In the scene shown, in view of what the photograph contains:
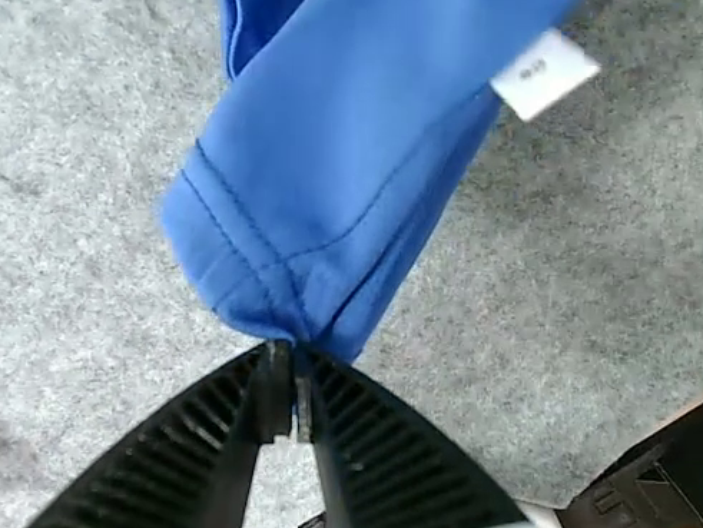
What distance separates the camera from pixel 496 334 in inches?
9.46

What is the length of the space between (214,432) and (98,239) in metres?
0.15

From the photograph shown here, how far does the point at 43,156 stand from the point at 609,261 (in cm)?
20.1

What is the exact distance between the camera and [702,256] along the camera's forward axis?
23.1 cm

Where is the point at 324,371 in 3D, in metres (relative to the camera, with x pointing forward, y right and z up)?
(0.119, -0.005, -0.020)

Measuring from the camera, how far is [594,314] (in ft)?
0.78

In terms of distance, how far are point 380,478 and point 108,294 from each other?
175 mm

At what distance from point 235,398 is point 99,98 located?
0.487 feet

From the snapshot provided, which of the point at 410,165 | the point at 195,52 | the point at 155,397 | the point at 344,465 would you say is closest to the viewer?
the point at 344,465

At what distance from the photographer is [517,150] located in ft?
0.73

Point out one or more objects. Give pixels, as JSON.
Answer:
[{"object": "blue shirt", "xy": [347, 132]}, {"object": "white tag", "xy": [546, 73]}]

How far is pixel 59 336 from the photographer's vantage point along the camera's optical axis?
0.799 feet

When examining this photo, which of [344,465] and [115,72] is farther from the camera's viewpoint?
[115,72]

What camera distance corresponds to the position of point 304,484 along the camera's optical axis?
258mm

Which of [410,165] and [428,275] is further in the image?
[428,275]

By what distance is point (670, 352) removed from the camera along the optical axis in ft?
0.79

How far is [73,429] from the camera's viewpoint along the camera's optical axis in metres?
0.25

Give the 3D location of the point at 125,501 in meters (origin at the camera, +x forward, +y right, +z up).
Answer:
(0.086, -0.030, -0.032)
